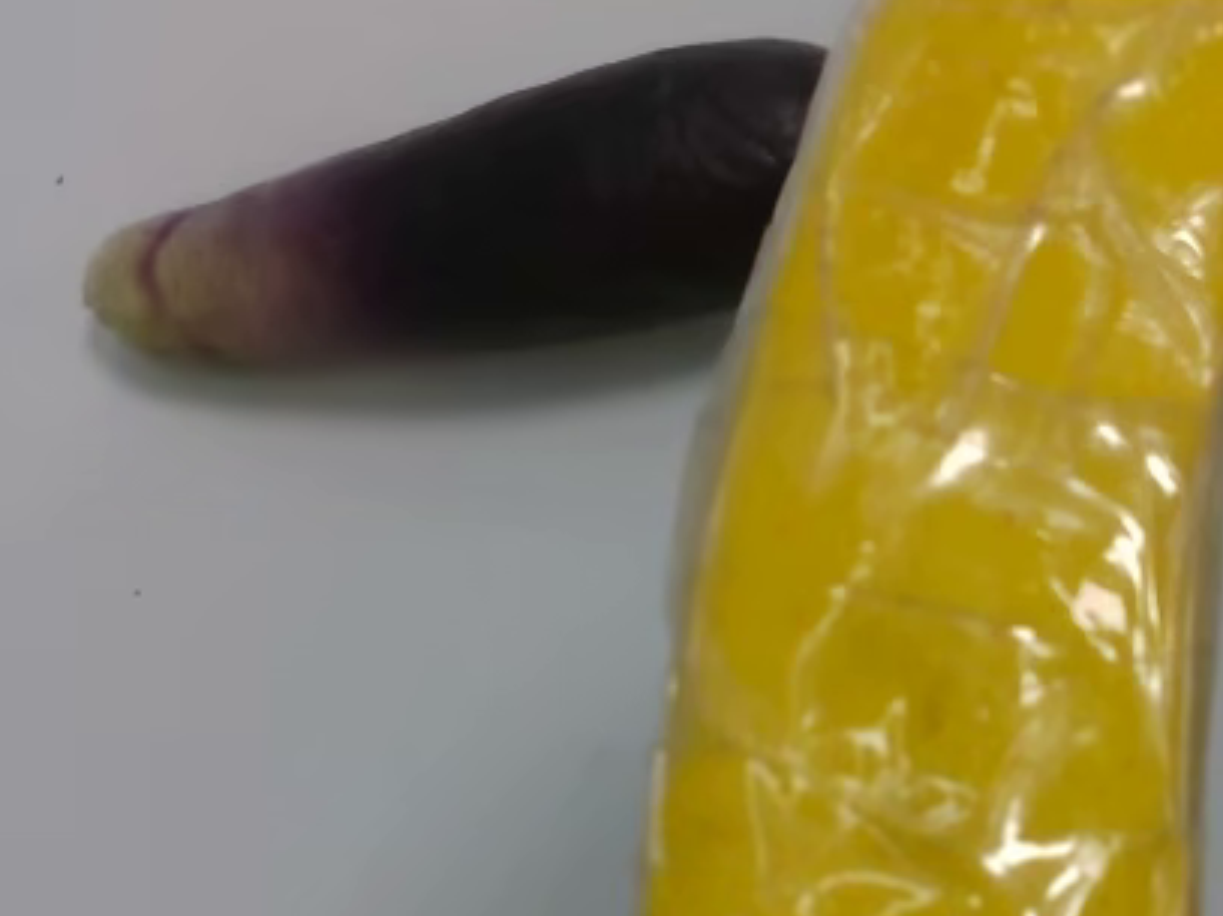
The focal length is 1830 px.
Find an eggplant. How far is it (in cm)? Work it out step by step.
Location: (599, 202)
Opposite edges: (445, 125), (488, 343)
Size in pixels = sqrt((488 - 445)^2 + (343 - 125)^2) = 222 px
True size ≈ 3.6 cm
Depth = focal length * true size / size in pixels = 1830 * 3.6 / 222 = 29.7 cm
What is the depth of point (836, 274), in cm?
10.3
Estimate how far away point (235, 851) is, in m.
0.34
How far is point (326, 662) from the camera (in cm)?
33.8
